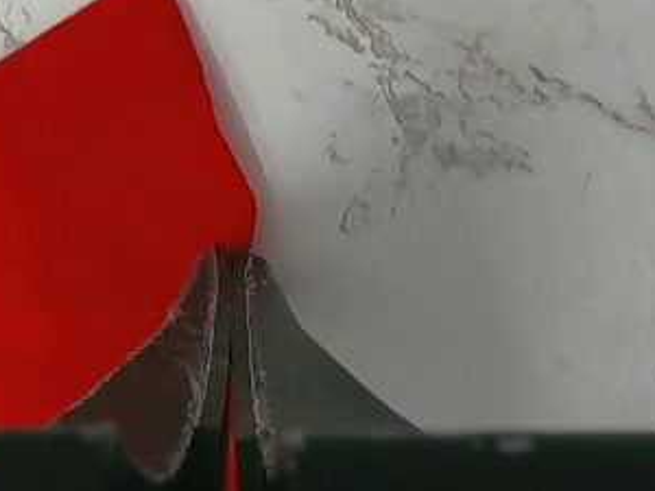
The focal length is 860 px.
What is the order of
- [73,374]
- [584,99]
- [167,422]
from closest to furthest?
1. [167,422]
2. [584,99]
3. [73,374]

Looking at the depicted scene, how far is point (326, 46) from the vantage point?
148 mm

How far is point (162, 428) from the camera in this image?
7.8 cm

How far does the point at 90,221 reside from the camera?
0.159 metres

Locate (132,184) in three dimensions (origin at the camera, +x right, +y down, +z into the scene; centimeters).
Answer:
(-3.7, -1.1, 15.7)

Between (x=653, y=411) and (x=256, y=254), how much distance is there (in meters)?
0.069

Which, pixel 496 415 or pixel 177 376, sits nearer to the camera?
pixel 177 376

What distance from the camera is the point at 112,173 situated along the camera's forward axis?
0.158 meters

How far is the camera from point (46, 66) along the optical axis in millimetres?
160

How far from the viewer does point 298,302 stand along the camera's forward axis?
6.04 inches

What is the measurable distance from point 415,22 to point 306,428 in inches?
3.38

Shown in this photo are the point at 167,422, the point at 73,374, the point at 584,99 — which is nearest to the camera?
the point at 167,422

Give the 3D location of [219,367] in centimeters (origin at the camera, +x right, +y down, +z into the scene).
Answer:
(-1.2, 1.3, 9.6)

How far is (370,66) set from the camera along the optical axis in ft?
0.481

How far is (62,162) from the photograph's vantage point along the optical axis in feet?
0.525

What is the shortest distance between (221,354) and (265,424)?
2.2 cm

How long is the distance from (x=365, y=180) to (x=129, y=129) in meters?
0.045

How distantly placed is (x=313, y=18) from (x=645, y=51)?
0.054 meters

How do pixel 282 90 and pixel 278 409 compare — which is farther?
pixel 282 90

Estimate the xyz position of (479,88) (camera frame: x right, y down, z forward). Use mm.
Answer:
(25, -26, 143)

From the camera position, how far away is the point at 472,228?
145mm
